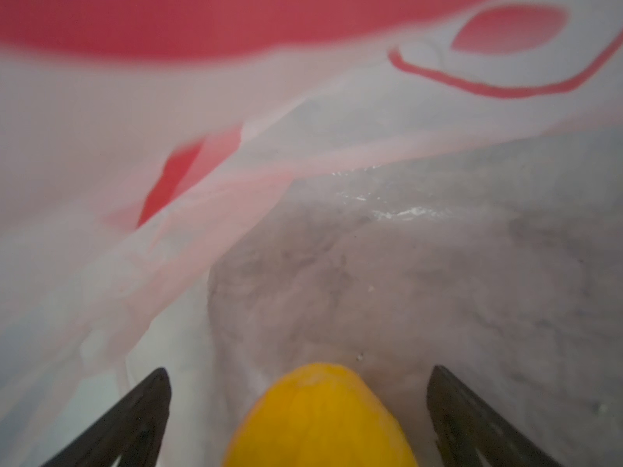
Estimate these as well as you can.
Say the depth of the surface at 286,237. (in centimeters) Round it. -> Around 14 cm.
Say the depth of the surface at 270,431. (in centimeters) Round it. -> Around 9 cm.
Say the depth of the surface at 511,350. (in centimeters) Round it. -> Around 9 cm.
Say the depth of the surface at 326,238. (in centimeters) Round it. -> Around 13 cm.
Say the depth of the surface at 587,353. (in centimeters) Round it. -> Around 8 cm.
